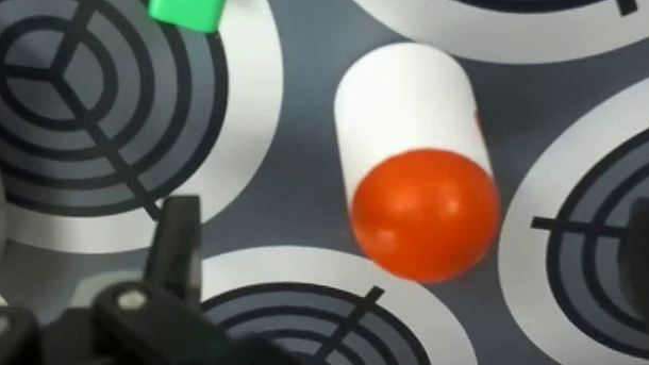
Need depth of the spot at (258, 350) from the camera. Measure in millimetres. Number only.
97
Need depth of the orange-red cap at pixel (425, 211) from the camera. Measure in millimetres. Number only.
145
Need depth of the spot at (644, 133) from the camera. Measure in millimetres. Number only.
202
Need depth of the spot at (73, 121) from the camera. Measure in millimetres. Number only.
203
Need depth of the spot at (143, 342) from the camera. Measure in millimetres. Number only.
105
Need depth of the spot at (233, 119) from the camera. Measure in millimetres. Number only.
201
